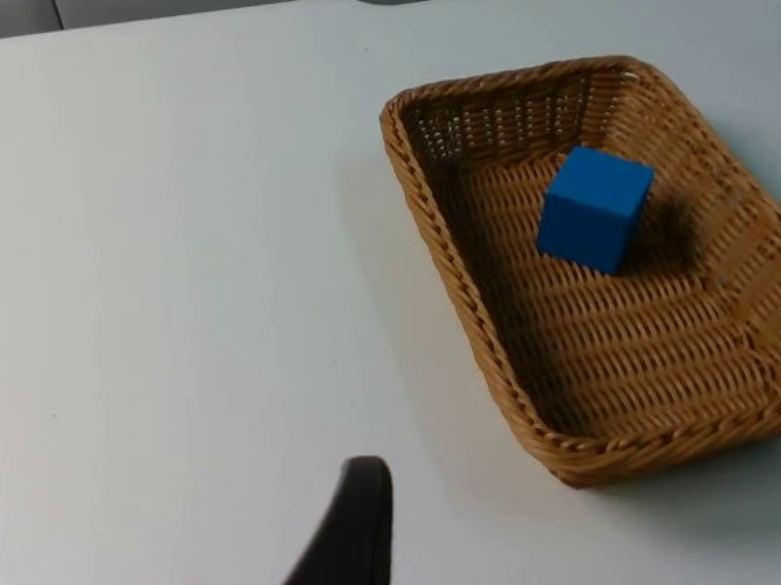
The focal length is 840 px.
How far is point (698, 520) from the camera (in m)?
0.427
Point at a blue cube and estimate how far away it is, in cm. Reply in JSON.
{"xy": [592, 208], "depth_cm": 49.5}
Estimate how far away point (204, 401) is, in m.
0.484
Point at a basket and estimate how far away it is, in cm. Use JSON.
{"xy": [599, 274], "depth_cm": 52.9}
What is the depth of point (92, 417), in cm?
47.9
